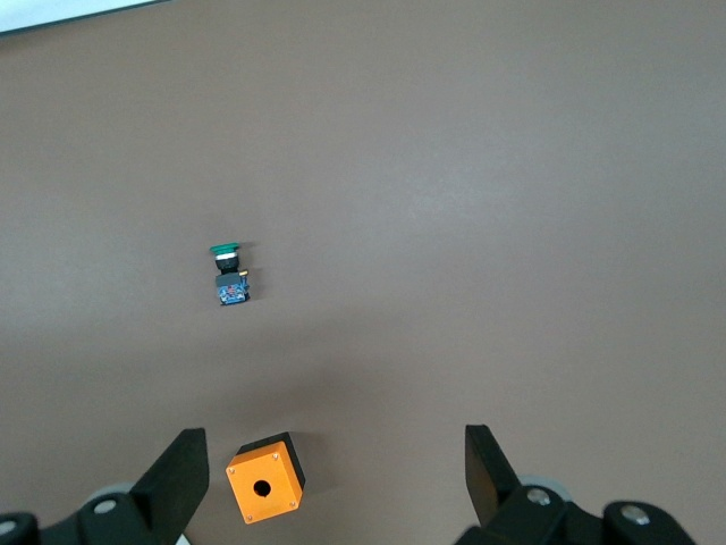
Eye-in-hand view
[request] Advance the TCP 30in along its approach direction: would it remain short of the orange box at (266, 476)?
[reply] No
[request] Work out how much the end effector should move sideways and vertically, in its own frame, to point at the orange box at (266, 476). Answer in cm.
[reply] It's 11.0cm left and 23.3cm down.
